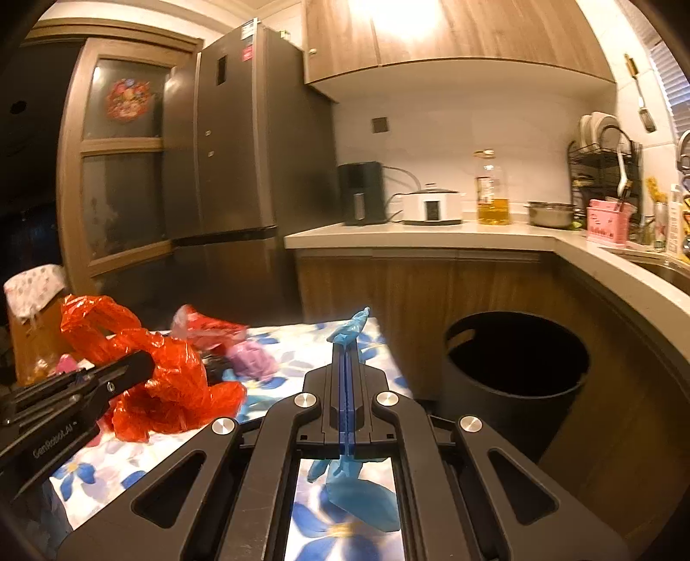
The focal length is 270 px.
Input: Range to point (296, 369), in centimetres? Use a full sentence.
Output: Point (296, 369) lies at roughly 42.8 centimeters from the camera.
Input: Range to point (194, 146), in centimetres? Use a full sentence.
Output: Point (194, 146) lies at roughly 94.3 centimeters from the camera.
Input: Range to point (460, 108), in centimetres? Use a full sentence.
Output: Point (460, 108) lies at roughly 107.4 centimeters from the camera.
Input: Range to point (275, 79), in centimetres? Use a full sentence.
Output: Point (275, 79) lies at roughly 84.1 centimeters from the camera.
